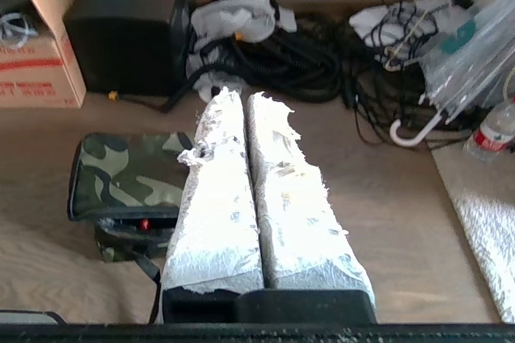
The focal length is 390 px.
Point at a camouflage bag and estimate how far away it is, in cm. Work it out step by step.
Pixel: (127, 174)
Edge pixels: (130, 135), (130, 259)
Apparent size = 259 - 135 = 124 px
Real size ≈ 23.6 cm
Depth = focal length × real size / apparent size = 390 × 23.6 / 124 = 74.2 cm
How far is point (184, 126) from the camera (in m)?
1.009
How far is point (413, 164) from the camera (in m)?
0.911
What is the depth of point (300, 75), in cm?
107.3
